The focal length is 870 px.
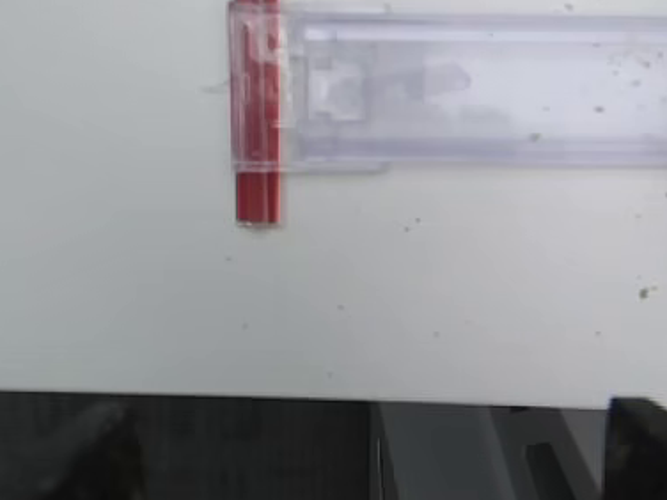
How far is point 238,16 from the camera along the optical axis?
0.677 feet

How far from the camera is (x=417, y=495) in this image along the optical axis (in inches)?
26.30

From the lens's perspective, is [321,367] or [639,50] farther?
[321,367]

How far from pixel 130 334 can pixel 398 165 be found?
82 mm

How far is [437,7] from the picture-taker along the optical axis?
0.669 ft

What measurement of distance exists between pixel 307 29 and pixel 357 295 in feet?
0.220

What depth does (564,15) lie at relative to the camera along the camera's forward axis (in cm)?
20.3

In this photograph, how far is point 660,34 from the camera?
0.665 ft

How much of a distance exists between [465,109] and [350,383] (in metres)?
0.077

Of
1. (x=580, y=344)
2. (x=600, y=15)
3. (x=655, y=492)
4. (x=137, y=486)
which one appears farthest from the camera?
(x=580, y=344)

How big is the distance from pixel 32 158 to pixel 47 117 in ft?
0.036

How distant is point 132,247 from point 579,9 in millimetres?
123

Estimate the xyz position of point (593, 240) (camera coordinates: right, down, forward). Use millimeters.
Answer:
(65, -2, 216)

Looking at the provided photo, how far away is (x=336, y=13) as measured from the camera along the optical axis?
0.673 feet

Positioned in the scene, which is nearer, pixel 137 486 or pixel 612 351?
pixel 137 486

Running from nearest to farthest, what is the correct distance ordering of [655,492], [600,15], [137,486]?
[655,492] < [137,486] < [600,15]

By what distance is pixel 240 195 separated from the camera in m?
0.217

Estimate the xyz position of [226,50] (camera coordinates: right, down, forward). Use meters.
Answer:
(-0.025, -0.047, 0.208)

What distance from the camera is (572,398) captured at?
0.747ft

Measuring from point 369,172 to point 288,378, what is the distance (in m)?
0.059

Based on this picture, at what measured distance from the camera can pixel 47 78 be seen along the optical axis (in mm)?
212

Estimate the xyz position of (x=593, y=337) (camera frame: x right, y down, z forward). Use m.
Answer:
(0.067, 0.023, 0.223)
